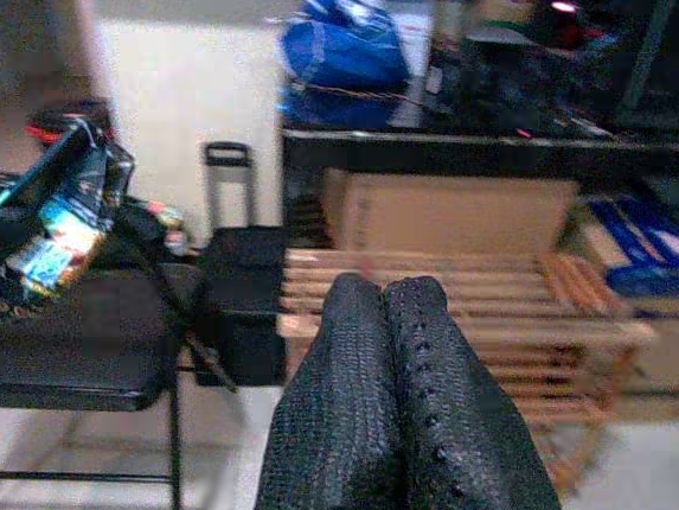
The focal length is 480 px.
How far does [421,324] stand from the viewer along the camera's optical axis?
76 mm

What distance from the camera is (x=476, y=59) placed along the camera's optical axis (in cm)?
101.6

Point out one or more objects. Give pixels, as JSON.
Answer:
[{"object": "small black trolley case", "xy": [234, 291]}, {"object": "wrapper", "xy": [62, 221]}]

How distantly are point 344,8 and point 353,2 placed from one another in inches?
1.19

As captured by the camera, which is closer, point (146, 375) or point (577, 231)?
point (146, 375)

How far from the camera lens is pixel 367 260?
3.044 feet

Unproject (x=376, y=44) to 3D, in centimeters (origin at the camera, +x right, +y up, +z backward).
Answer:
(8.7, 49.8, -113.7)

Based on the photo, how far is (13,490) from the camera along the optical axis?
0.982 metres

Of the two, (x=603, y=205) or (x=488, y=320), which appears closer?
(x=488, y=320)

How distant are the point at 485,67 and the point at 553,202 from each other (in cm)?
32.7

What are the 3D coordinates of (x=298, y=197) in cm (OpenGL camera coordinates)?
(-8.1, 11.2, -94.1)

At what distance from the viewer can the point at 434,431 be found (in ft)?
0.196

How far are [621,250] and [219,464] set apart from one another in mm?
969

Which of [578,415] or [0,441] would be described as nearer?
[578,415]

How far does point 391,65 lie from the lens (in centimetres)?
117.1

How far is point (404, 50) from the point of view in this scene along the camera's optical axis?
1.201 meters

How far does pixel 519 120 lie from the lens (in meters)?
0.965

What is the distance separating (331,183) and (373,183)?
87 mm
